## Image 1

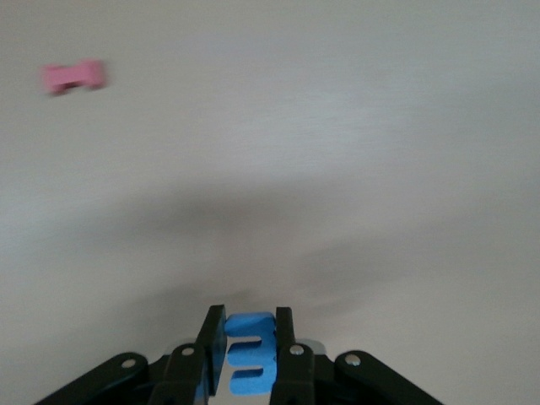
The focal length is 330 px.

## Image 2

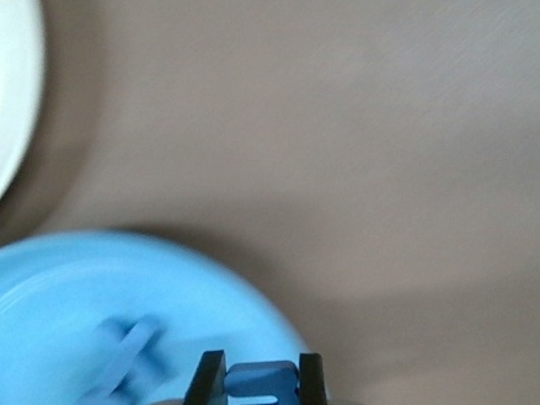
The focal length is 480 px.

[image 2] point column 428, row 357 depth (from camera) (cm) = 22
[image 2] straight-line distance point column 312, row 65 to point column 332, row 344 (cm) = 13
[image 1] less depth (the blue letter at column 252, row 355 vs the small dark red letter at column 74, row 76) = blue letter
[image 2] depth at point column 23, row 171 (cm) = 22
